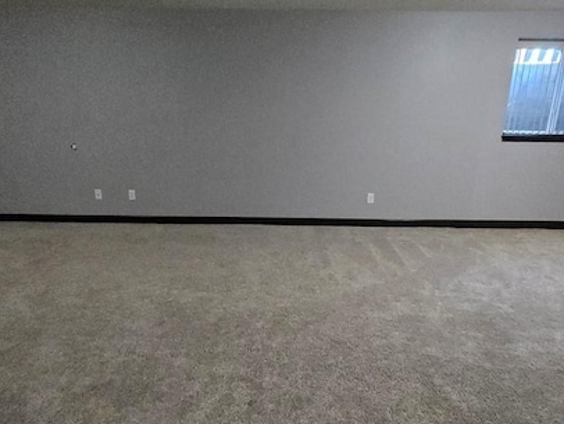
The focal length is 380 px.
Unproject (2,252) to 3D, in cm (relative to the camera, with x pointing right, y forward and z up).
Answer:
(-249, 333, -36)

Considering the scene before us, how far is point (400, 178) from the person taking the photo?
4.05 meters

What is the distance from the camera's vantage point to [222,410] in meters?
1.63

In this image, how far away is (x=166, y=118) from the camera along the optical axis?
154 inches

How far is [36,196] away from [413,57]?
13.9 feet

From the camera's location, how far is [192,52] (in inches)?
147

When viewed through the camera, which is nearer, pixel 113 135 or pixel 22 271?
pixel 22 271

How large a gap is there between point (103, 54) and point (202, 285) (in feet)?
8.61

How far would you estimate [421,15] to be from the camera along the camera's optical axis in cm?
363

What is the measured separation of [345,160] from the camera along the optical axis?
4007mm

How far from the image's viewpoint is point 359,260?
10.6 ft

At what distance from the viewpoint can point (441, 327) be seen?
7.45ft

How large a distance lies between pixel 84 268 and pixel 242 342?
167cm

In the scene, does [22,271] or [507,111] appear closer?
[22,271]

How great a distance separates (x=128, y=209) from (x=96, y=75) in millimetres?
1411

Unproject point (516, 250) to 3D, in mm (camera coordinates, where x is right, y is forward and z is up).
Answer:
(2185, 3508, -362)

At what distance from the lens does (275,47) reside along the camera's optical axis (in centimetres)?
372

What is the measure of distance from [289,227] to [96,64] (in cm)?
258

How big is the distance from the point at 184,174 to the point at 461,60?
3.07 m

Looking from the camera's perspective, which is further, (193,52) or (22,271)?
(193,52)

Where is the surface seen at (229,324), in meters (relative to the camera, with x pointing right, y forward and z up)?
(-0.32, 2.27, -0.68)
